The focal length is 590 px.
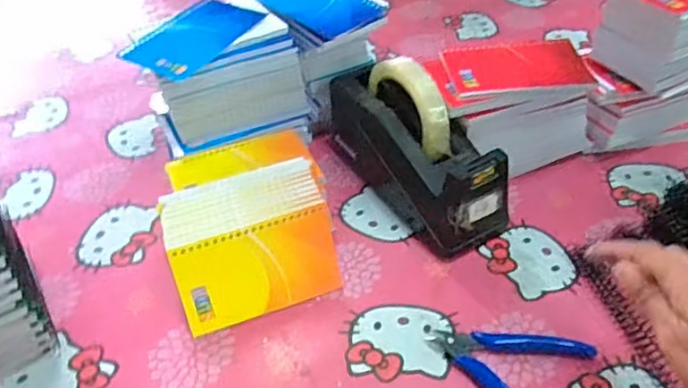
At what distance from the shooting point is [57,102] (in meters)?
0.744

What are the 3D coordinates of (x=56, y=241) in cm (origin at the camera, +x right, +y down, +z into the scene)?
(-27.5, 4.6, 56.0)

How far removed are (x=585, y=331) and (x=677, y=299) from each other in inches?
5.70

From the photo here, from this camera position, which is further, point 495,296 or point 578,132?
point 578,132

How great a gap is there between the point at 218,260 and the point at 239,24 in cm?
24.3

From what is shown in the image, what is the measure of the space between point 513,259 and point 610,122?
0.626 feet

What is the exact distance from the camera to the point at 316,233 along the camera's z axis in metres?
0.493

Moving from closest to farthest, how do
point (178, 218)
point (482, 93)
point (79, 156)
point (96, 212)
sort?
point (178, 218), point (482, 93), point (96, 212), point (79, 156)

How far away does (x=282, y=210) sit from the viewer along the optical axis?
1.577 ft

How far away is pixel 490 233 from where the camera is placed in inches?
21.40

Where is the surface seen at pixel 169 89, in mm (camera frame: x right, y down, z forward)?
(-157, -94, 527)

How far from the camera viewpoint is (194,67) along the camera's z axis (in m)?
0.524

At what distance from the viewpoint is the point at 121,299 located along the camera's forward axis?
511mm

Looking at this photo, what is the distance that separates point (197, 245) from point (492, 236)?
0.268m

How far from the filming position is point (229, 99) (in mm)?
564

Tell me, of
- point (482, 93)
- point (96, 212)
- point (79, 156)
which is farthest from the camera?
point (79, 156)

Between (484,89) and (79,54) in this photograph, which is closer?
(484,89)

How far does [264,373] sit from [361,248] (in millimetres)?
148

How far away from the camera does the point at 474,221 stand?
1.674 ft

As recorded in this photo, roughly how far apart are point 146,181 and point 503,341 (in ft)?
1.293

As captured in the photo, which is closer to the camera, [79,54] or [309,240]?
[309,240]

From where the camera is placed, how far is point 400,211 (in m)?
0.571

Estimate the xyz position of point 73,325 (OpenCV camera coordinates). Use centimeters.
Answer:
(-22.5, 11.0, 48.8)
